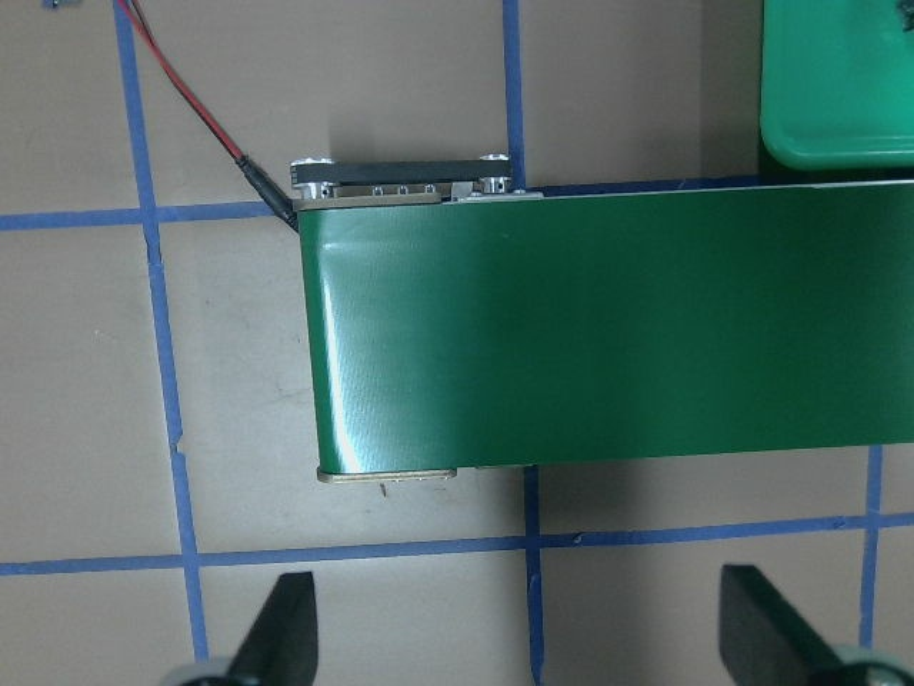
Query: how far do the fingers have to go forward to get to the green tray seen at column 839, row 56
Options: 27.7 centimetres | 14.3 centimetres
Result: 27.7 centimetres
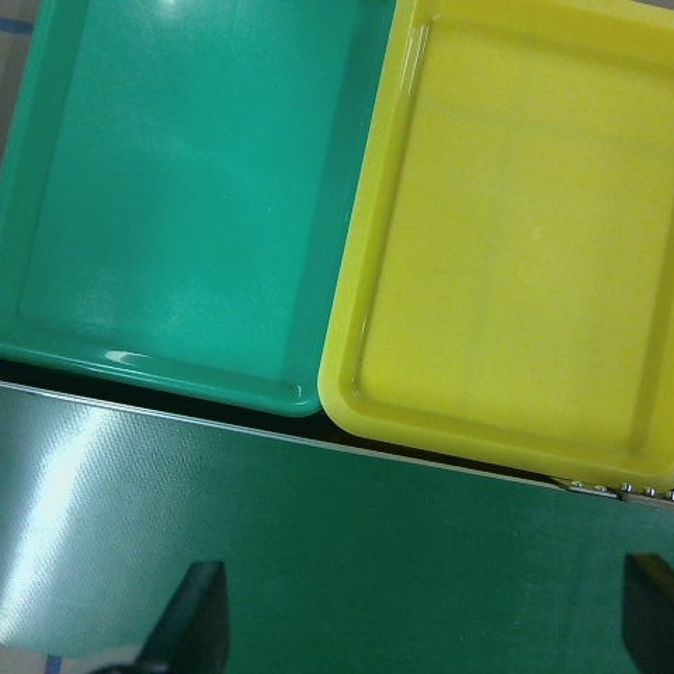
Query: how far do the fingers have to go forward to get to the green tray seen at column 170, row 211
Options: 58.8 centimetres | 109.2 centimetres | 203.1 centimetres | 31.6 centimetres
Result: 31.6 centimetres
